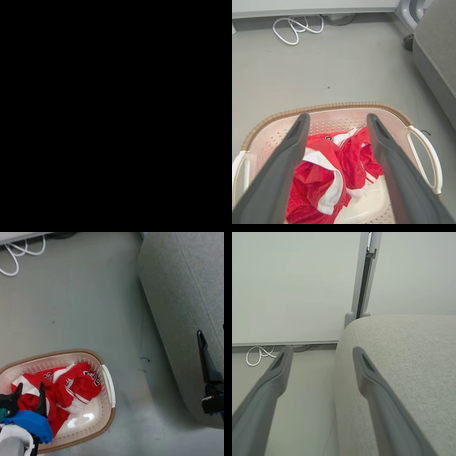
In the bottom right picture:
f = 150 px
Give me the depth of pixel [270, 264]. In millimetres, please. 538 mm or so.
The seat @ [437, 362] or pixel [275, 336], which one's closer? I'd say the seat @ [437, 362].
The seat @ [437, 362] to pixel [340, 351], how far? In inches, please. My estimate is 9.0 in.
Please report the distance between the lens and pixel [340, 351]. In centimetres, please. The depth is 43.3 cm.
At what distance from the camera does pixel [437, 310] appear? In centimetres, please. The camera is 79.8 cm from pixel [437, 310].
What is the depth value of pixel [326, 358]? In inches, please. Roughly 31.5 in from the viewpoint.
